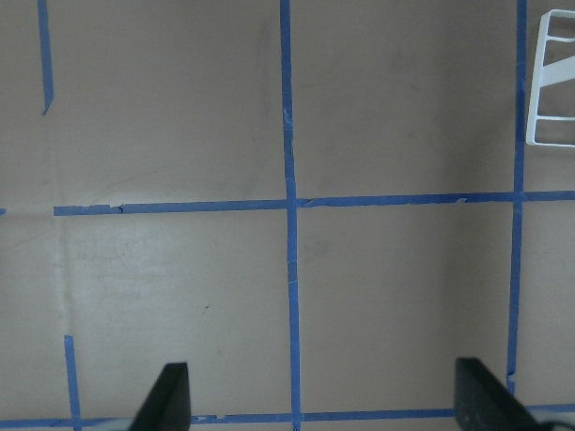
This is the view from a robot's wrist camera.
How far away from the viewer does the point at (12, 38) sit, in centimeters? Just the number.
44

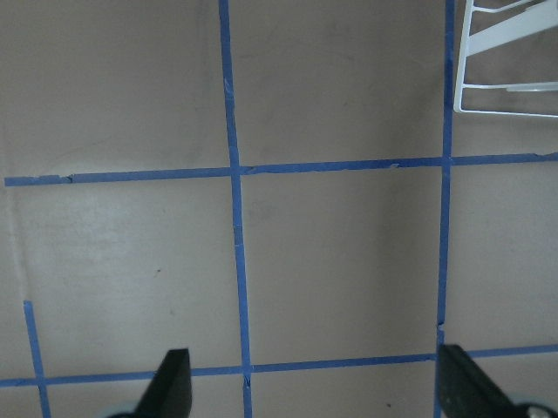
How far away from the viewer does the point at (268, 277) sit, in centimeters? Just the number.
47

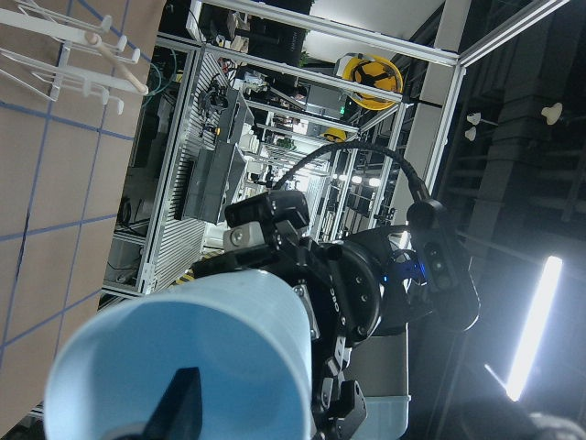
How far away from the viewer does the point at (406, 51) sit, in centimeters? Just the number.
128

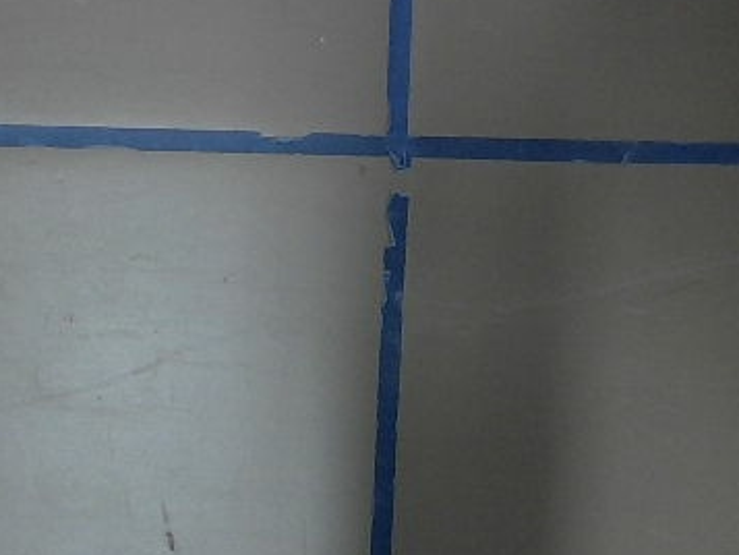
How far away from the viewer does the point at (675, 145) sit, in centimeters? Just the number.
45

